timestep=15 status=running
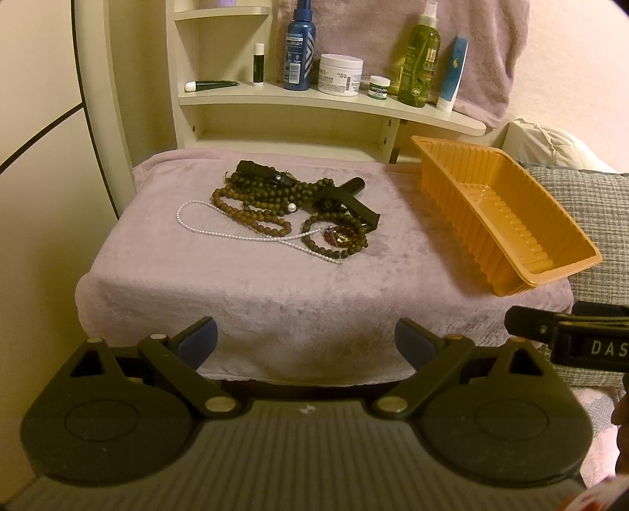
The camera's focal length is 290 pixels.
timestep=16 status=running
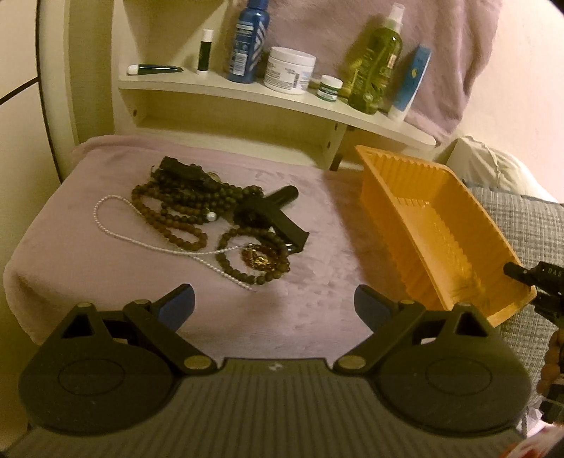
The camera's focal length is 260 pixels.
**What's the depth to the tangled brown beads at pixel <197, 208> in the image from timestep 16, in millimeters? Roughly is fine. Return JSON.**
{"answer_mm": 266}

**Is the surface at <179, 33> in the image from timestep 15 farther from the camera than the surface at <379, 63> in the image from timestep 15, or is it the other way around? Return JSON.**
{"answer": "surface at <379, 63> in the image from timestep 15"}

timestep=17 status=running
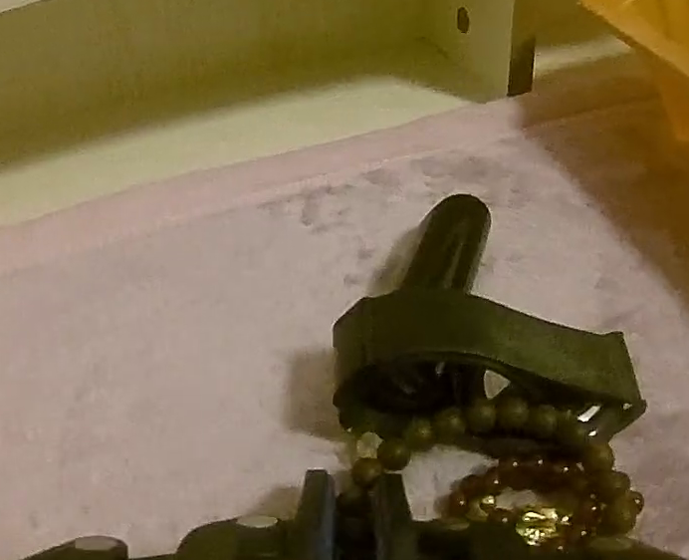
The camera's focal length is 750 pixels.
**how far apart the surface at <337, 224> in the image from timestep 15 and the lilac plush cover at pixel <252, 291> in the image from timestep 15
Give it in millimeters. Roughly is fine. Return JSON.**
{"answer_mm": 125}

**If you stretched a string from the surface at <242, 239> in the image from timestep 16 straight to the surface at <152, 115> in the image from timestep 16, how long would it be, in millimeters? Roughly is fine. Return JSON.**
{"answer_mm": 316}

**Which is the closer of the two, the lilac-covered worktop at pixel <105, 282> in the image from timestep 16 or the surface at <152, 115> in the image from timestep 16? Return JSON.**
{"answer": "lilac-covered worktop at pixel <105, 282> in the image from timestep 16"}

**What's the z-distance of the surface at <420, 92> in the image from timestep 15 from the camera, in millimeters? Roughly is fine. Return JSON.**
{"answer_mm": 369}

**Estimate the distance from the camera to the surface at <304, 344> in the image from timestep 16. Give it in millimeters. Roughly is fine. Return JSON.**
{"answer_mm": 200}

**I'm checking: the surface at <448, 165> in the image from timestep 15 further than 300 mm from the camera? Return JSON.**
{"answer": true}

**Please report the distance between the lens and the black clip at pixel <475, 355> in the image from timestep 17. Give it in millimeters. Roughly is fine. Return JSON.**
{"answer_mm": 162}

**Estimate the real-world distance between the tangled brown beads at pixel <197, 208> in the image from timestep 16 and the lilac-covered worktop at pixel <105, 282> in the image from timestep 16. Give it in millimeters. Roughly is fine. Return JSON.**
{"answer_mm": 121}

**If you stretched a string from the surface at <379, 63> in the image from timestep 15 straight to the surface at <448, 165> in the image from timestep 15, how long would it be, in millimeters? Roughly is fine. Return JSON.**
{"answer_mm": 194}

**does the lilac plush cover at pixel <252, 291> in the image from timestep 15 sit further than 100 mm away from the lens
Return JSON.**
{"answer": true}

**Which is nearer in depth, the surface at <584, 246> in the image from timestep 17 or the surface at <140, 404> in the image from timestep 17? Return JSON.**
{"answer": "surface at <140, 404> in the image from timestep 17"}

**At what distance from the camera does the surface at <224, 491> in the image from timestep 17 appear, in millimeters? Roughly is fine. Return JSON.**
{"answer_mm": 170}

